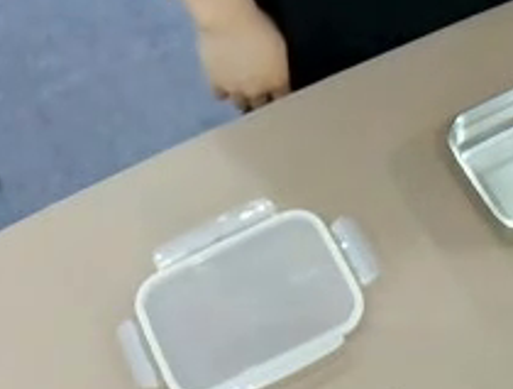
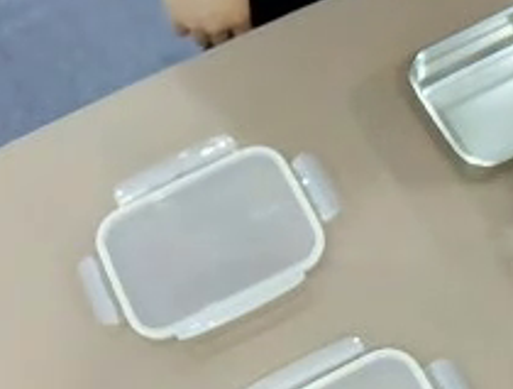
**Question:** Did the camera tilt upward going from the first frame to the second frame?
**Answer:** no

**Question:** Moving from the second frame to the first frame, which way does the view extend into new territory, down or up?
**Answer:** up

